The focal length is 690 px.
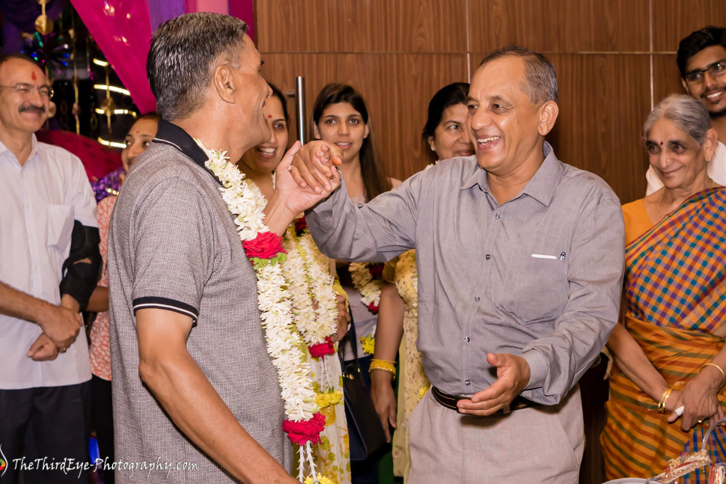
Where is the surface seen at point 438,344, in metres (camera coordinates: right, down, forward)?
(0.21, 0.29, 1.95)

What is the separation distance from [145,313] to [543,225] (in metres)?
1.06

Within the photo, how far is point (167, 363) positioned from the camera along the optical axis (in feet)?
4.31

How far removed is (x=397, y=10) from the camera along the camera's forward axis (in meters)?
3.90

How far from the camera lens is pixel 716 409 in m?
2.52

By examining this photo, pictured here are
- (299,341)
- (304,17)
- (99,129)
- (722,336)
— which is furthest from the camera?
(99,129)

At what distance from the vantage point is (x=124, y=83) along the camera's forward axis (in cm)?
360

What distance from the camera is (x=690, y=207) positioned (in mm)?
2748

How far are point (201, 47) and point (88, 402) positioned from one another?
203 centimetres

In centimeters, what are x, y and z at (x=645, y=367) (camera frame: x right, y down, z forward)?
(109, 48, 267)

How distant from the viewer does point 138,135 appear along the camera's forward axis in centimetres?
347

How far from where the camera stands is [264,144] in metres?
3.08

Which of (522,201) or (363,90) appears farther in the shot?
(363,90)

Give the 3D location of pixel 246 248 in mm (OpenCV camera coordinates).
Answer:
(-280, 16, 1664)

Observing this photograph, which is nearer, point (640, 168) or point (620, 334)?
point (620, 334)

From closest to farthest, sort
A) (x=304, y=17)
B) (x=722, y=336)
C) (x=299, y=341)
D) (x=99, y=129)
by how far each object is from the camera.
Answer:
(x=299, y=341), (x=722, y=336), (x=304, y=17), (x=99, y=129)

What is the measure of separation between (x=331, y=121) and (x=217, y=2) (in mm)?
894

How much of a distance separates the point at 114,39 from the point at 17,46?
49.0 inches

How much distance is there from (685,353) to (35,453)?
8.88 feet

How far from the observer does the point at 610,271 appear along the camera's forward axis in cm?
175

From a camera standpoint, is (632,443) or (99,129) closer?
(632,443)

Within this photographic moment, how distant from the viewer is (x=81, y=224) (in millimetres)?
3166

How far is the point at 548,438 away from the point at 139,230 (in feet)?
3.86
